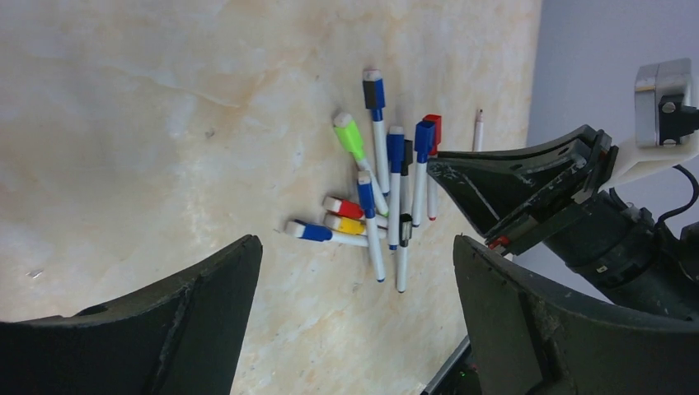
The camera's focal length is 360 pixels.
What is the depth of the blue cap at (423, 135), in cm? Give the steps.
True size ≈ 3.5 cm
Endpoints: (422, 162), (425, 121)
Size in pixels = √((425 − 422)² + (162 − 121)²) = 41 px
Distance from the camera = focal length × true size ÷ size in pixels = 360 × 3.5 ÷ 41 = 30.7 cm
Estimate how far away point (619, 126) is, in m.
0.577
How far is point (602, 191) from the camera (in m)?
0.239
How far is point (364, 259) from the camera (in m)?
0.338
